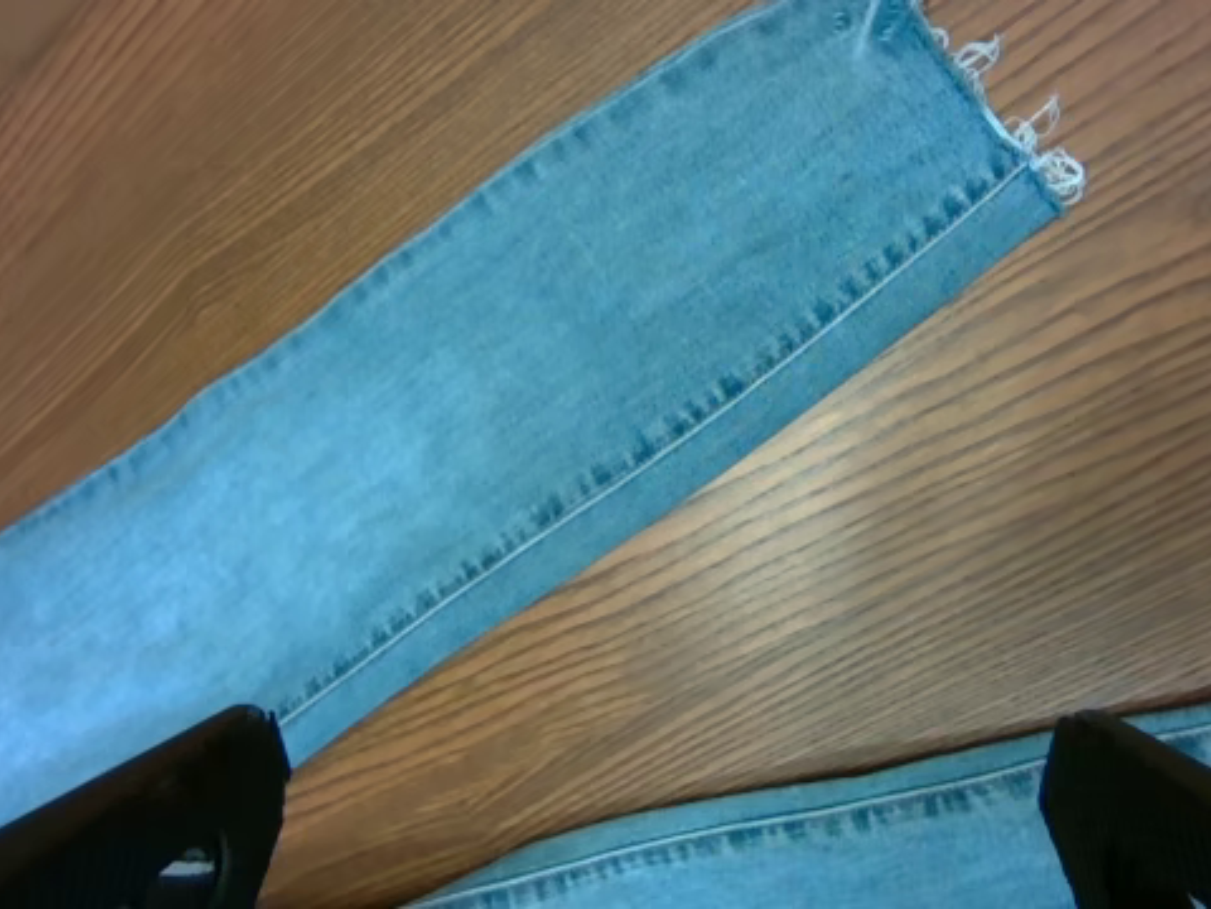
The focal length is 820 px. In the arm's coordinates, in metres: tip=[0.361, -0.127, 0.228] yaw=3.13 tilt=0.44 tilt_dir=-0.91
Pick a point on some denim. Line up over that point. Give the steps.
Denim: at (697, 256)
Where the gripper would land: (838, 492)
Gap right in the image ≈ -0.058 m
Gap up in the image ≈ 0.093 m
Image right, in the arm's axes = (cos(yaw), sin(yaw)) = (cos(3.13), sin(3.13)) = (-1.000, 0.012)
Image up, in the arm's axes = (-sin(yaw), cos(yaw)) = (-0.012, -1.000)
Move = gap right × image right + gap up × image up = -0.058 × (-1.000, 0.012) + 0.093 × (-0.012, -1.000) = (0.057, -0.094) m
Target = tip + move = (0.361, -0.127) + (0.057, -0.094) = (0.418, -0.221) m
Distance to move = √(0.057² + (-0.094)²) = 0.110 m
Lined up before moving (within 0.02 m)? 0.110 ≥ 0.02, so no
